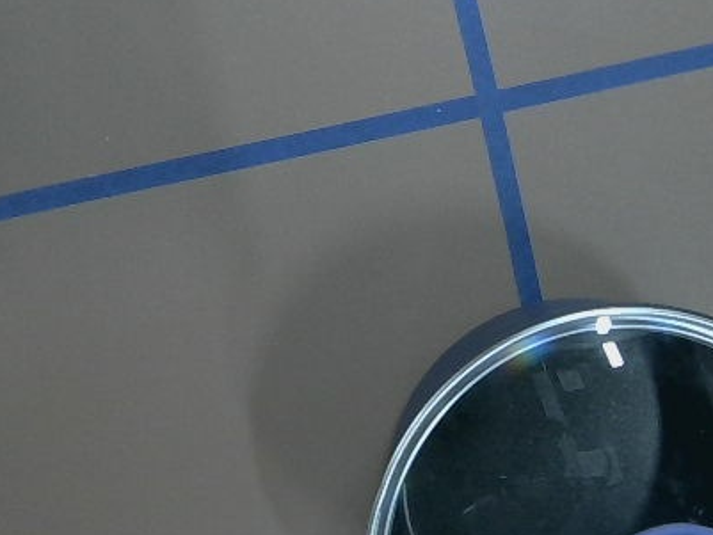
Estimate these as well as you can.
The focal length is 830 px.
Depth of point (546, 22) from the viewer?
13.8 inches
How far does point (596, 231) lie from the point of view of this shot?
14.0 inches
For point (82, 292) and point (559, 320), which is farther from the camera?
point (82, 292)
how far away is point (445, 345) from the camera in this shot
14.2 inches
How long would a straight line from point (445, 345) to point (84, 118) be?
7.2 inches
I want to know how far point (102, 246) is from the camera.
14.2 inches
